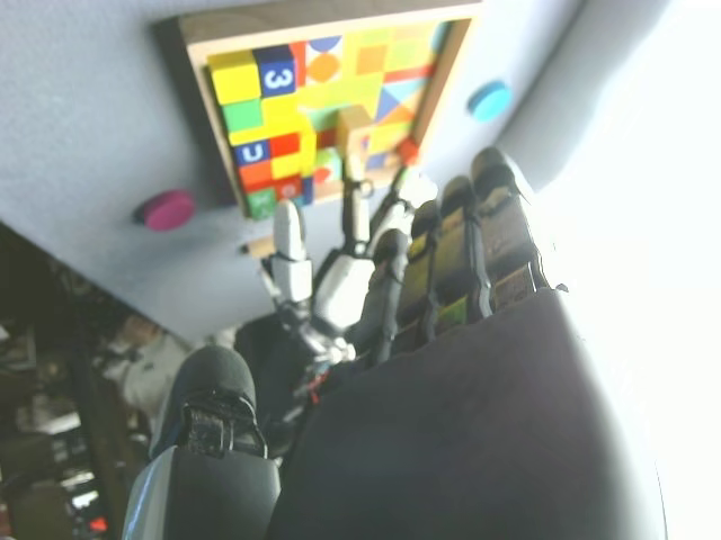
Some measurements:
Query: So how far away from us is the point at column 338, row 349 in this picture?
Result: It's about 28.7cm away.
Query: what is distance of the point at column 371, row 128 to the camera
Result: Somewhere near 32.9cm.
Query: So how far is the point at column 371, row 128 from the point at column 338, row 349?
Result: approx 19.5cm
